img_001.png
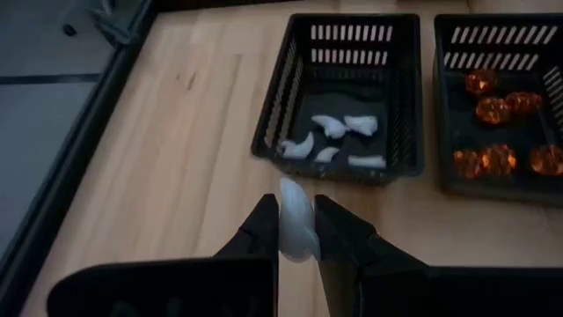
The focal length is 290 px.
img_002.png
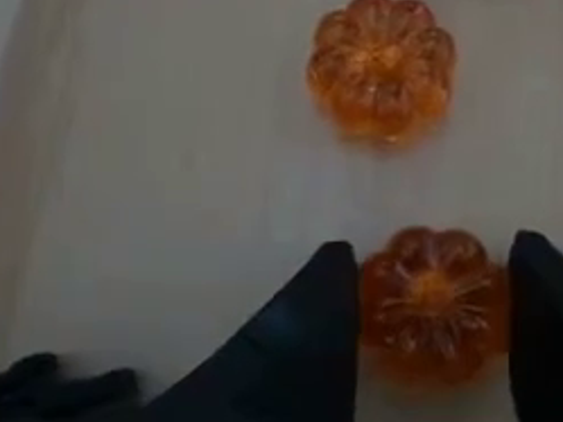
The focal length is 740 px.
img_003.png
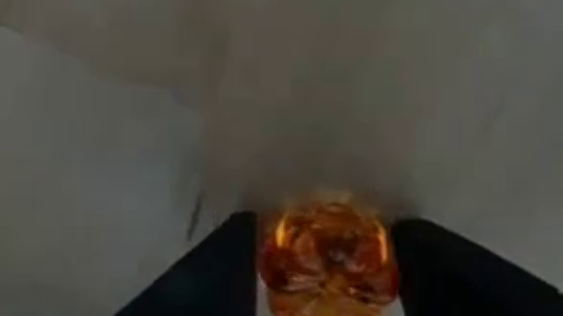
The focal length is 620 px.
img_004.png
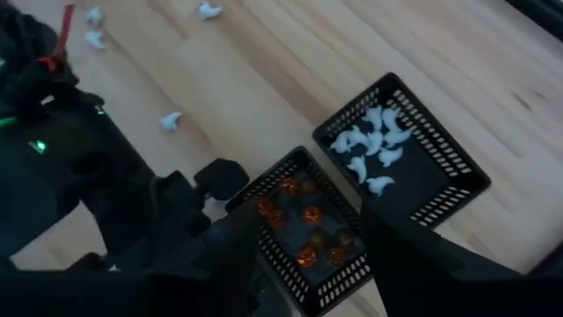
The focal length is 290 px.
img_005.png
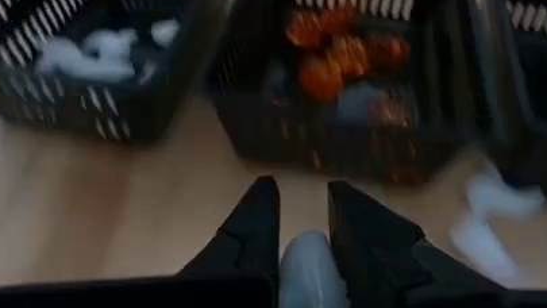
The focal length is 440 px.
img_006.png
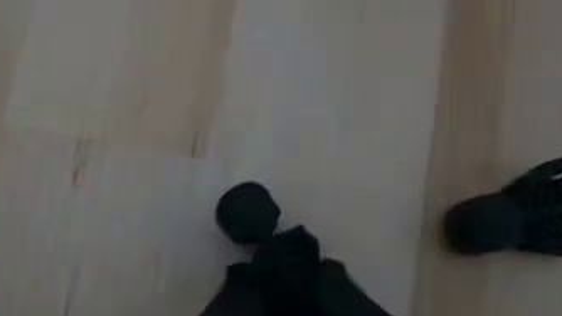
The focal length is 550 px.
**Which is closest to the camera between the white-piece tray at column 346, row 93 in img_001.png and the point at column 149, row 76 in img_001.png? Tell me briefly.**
The white-piece tray at column 346, row 93 in img_001.png is the nearer one.

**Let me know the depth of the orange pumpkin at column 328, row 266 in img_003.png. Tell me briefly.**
It's 9.1 centimeters away.

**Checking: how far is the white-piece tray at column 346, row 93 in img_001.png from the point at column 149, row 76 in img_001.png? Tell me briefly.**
About 22.6 centimeters, straight-line.

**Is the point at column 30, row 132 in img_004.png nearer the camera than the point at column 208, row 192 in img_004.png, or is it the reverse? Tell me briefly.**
The point at column 30, row 132 in img_004.png is in front.

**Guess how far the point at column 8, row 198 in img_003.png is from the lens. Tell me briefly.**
The depth is 9.7 centimeters.

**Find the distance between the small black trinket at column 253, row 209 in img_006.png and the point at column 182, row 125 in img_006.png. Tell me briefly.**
They're about 2.2 centimeters apart.

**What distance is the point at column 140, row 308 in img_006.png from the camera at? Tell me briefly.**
Depth: 9.8 centimeters.

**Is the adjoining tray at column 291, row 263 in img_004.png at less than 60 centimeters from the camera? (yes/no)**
yes

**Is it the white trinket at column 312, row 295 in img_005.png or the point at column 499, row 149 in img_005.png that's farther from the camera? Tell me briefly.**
The point at column 499, row 149 in img_005.png sits farther back.

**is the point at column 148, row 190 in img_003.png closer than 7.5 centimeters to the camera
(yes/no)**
no

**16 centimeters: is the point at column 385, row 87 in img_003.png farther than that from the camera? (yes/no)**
no

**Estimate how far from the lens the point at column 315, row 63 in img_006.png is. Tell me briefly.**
Roughly 11.2 centimeters from the viewpoint.

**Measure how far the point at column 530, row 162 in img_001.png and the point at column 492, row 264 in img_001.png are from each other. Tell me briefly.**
approx 8.5 centimeters

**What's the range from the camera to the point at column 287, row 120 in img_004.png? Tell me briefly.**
Estimated at 37.3 centimeters.

